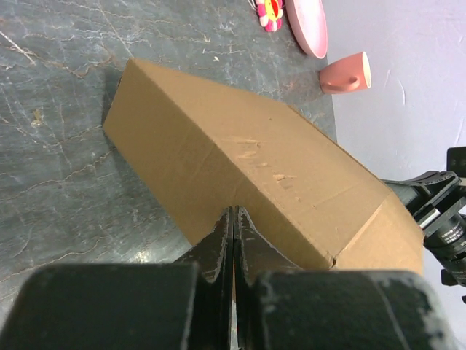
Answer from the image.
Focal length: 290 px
1. Does the pink mug measure more than 50 millimetres in width?
A) No B) Yes
B
2. In camera terms, the target is the pink plate at 306,16: what left/right, up/down and forward/back move should the box at 212,146 make to get there?
A) 170 millimetres to the right / 339 millimetres up / 472 millimetres forward B) 170 millimetres to the left / 339 millimetres down / 472 millimetres forward C) 170 millimetres to the right / 339 millimetres down / 472 millimetres forward D) 170 millimetres to the left / 339 millimetres up / 472 millimetres forward
A
3. Moving the box at 212,146 horizontally to reach the pink mug: right or left?
A) right B) left
A
